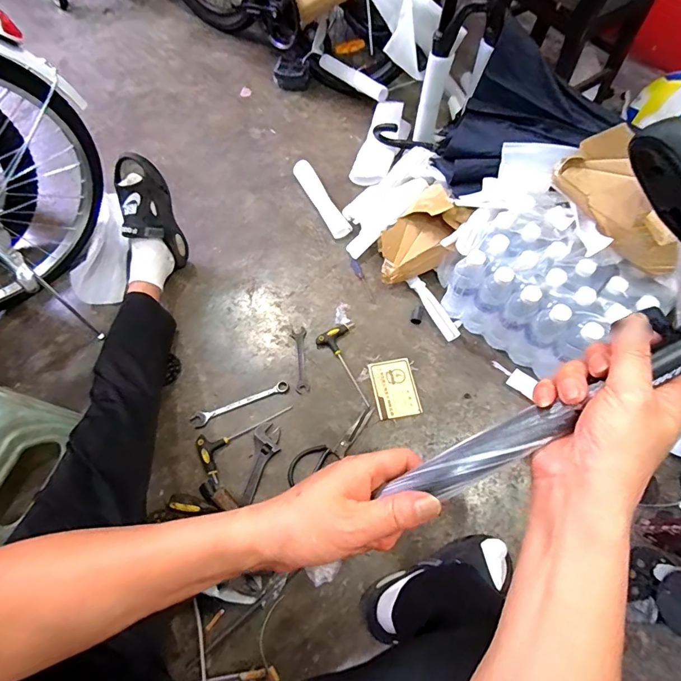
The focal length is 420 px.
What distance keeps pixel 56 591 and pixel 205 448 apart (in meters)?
0.56

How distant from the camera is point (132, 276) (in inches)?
36.19

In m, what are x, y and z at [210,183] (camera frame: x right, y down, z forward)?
(-0.366, -0.442, 1.174)

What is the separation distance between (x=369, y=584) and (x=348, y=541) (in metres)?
0.57

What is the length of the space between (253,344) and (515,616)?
0.79 meters

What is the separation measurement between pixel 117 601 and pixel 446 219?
0.96 meters

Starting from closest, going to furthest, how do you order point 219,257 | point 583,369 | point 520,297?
point 583,369 → point 520,297 → point 219,257

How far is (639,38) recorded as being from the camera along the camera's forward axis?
1.14 metres

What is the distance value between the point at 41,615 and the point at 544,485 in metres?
0.35

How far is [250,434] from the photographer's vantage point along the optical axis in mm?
865

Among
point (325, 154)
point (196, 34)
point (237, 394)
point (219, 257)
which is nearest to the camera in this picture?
point (237, 394)

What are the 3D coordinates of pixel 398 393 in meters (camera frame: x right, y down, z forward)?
(0.127, 0.117, 0.912)

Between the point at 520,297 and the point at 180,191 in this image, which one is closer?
the point at 520,297

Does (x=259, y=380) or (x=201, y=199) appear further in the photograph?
(x=201, y=199)

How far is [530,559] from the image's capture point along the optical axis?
271 millimetres

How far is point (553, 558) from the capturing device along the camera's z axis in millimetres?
260

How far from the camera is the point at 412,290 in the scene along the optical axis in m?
1.01

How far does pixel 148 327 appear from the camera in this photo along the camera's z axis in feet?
2.72

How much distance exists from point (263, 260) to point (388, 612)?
807 millimetres

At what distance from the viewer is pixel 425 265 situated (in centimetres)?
98.7

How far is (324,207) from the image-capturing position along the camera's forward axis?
112.2cm

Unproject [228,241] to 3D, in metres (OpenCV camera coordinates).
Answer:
(-0.294, -0.260, 1.089)
